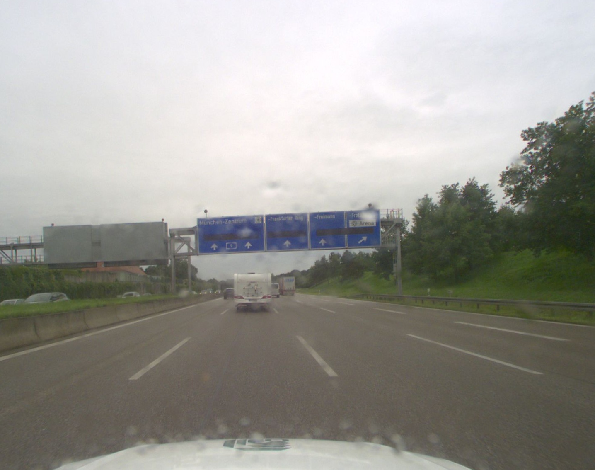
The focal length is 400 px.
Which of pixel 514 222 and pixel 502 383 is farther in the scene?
pixel 514 222

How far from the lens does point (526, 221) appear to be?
31.4m

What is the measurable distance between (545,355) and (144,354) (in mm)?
8853

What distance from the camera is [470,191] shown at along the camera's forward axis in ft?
191

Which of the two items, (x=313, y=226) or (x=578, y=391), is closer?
(x=578, y=391)

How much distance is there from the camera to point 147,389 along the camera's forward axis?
5.65 meters

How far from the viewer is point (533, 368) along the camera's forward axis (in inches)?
300

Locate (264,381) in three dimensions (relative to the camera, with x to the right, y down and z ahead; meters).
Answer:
(-0.56, 2.38, 6.37)

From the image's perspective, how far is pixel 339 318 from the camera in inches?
759

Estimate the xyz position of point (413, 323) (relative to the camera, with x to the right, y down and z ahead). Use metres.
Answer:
(4.66, 3.64, 16.92)

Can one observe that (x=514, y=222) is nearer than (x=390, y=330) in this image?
No

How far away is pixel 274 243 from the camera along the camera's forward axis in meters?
41.2

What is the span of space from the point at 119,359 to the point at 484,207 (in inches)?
2179

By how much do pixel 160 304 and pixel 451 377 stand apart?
23.3 metres

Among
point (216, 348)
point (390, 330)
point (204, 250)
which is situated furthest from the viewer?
point (204, 250)

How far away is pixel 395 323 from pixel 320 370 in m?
10.5

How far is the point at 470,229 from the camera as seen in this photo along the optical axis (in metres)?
51.1

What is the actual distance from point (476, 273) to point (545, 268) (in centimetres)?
1340

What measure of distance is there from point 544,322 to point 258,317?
40.7 feet

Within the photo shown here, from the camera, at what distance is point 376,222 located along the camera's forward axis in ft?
138

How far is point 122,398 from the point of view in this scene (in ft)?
16.9

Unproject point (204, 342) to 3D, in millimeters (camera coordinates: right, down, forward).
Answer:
(-2661, 3009, 10867)

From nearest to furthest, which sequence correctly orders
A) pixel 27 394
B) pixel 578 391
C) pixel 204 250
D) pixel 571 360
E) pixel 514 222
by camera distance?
pixel 27 394 → pixel 578 391 → pixel 571 360 → pixel 514 222 → pixel 204 250
